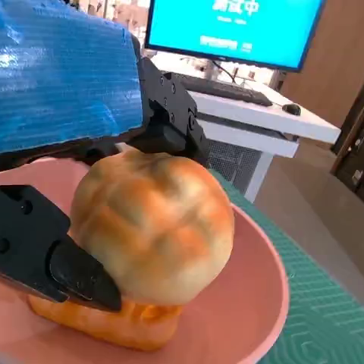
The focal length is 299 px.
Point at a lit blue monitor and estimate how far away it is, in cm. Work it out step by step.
Position in the image: (236, 26)
Edge pixels: (146, 35), (312, 35)
Size in pixels = 312 - 146 = 166 px
Actual size ≈ 58.3 cm
Distance = focal length * actual size / size in pixels = 299 * 58.3 / 166 = 105.0 cm
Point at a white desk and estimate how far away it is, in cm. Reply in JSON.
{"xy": [244, 106], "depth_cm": 100.8}
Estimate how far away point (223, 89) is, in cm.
108.1
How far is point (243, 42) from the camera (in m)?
1.063
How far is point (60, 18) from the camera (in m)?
0.067
